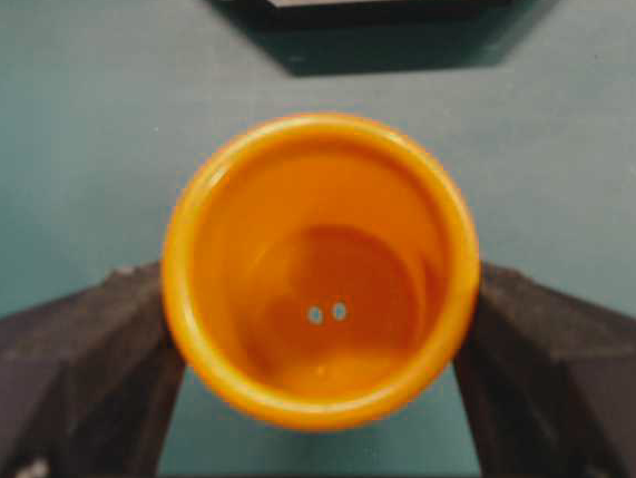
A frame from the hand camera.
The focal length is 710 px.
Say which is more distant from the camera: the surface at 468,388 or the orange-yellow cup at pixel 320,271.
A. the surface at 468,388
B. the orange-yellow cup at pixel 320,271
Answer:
B
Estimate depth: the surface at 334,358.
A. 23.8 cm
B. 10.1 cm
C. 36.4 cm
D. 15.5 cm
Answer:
D
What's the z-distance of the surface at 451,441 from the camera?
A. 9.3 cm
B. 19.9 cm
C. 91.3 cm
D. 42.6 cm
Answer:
B
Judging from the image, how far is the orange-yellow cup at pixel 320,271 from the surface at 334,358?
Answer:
1.9 cm
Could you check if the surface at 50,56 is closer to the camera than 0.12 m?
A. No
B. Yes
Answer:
A
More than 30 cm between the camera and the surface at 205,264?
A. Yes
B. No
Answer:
B
